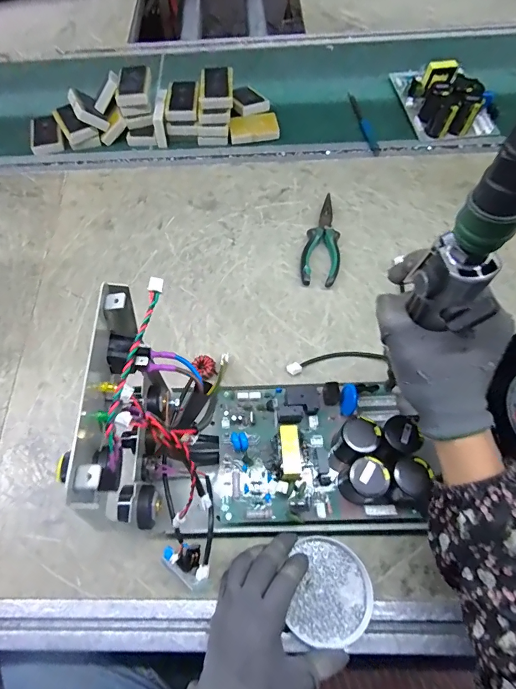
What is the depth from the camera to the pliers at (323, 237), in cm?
55.0
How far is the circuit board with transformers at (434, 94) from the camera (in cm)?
65.3
